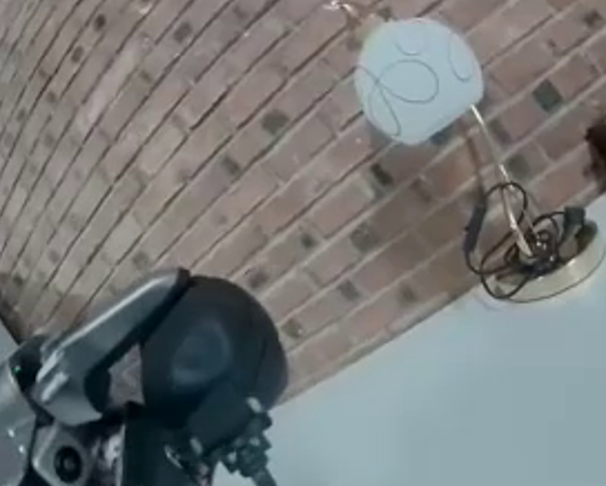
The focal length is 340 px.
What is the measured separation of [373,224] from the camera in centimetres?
55.7

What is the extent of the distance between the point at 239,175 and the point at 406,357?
39.8 cm

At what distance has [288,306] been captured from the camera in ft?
1.949

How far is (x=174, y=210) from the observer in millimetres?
606

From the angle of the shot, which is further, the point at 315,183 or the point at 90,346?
the point at 315,183

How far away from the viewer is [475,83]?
13.08 inches

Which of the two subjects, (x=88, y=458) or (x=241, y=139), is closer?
(x=88, y=458)

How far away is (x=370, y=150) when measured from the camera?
54.4 centimetres

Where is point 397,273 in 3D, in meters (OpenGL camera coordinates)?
(0.155, -0.046, -0.558)

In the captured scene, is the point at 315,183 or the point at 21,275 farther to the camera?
the point at 21,275

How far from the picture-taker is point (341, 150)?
55.1cm

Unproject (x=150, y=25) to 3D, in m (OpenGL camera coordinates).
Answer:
(-0.261, 0.424, -0.568)

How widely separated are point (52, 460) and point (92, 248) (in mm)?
651

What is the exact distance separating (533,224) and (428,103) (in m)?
0.219

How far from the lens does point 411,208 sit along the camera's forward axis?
544mm

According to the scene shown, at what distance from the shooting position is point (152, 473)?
0.443 feet

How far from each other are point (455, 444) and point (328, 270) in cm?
35.2

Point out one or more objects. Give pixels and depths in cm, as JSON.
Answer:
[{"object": "globe lamp", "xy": [422, 81], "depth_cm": 32.5}]
